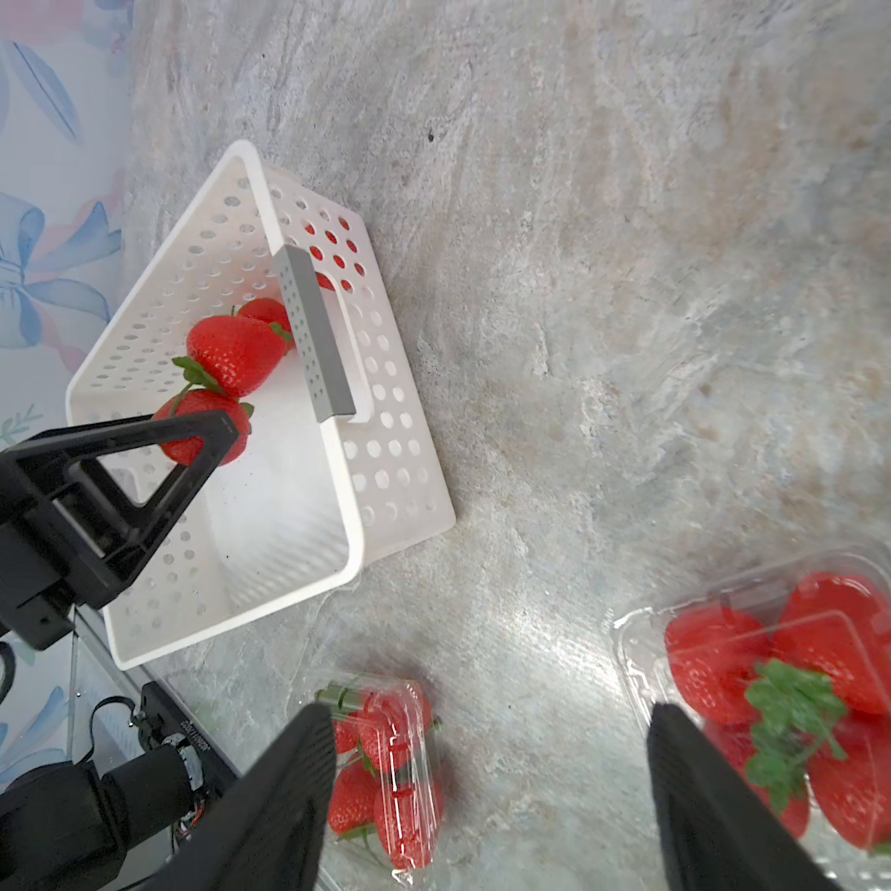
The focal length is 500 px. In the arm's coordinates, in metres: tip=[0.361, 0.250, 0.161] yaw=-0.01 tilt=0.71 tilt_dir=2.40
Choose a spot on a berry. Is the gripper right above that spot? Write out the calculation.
Berry: pixel (233, 353)
Where the gripper would land: (684, 566)
Offset right in the image: about -0.197 m
Offset up in the image: about 0.091 m
Image right, in the arm's axes = (cos(yaw), sin(yaw)) = (cos(-0.01), sin(-0.01)) = (1.000, -0.010)
Image up, in the arm's axes = (-sin(yaw), cos(yaw)) = (0.010, 1.000)
Move = offset right * image right + offset up * image up = -0.197 * (1.000, -0.010) + 0.091 * (0.010, 1.000) = (-0.196, 0.093) m
Goal = tip + move = (0.361, 0.250) + (-0.196, 0.093) = (0.165, 0.343) m
Distance to move = sqrt((-0.196)^2 + 0.093^2) = 0.217 m
Lined up (within 0.02 m)? 0.217 >= 0.02, so no
